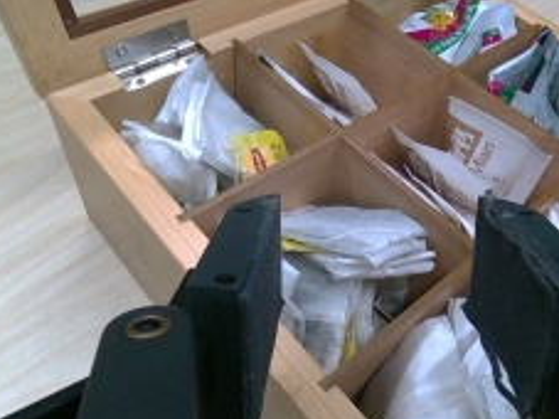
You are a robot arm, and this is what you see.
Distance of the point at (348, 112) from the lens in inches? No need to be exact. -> About 10 in.
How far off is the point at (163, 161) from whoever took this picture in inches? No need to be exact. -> About 8 in.
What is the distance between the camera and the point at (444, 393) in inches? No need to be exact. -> About 6 in.
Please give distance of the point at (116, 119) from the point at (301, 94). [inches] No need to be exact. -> About 3 in.
